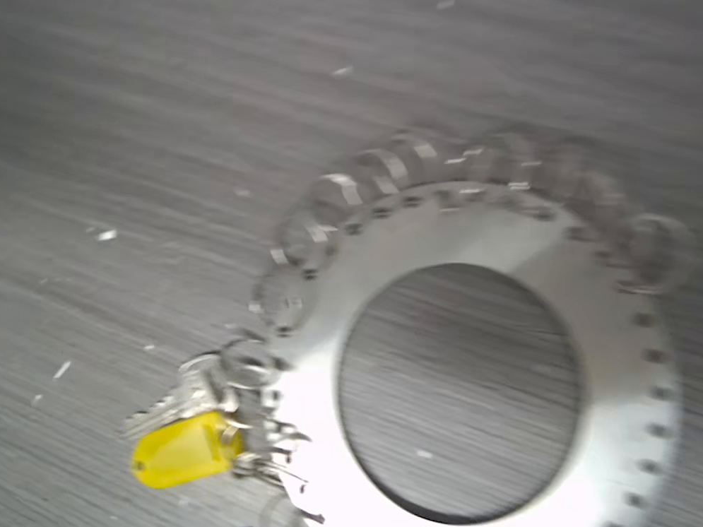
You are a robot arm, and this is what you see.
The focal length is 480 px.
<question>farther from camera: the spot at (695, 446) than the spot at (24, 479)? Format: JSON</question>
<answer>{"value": false}</answer>
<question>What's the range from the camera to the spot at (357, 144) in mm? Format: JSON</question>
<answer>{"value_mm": 178}</answer>
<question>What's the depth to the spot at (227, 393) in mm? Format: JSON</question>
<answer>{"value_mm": 183}</answer>
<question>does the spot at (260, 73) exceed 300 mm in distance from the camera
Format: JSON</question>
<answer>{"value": false}</answer>
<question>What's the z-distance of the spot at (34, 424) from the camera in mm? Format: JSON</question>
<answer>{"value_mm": 198}</answer>
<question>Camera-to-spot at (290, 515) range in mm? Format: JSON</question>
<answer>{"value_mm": 178}</answer>
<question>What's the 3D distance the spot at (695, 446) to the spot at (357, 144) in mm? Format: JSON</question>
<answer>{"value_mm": 149}</answer>
